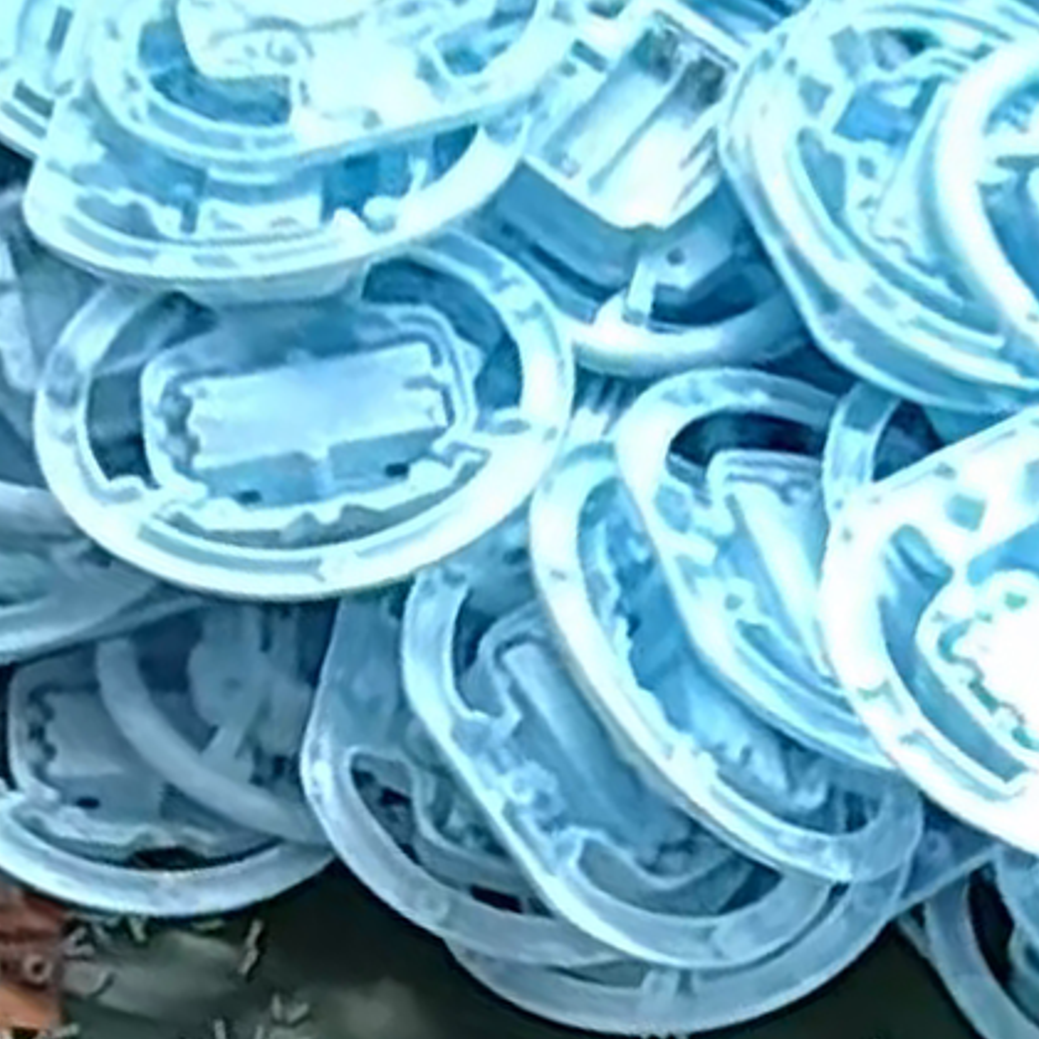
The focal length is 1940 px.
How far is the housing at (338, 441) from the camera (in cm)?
38.9
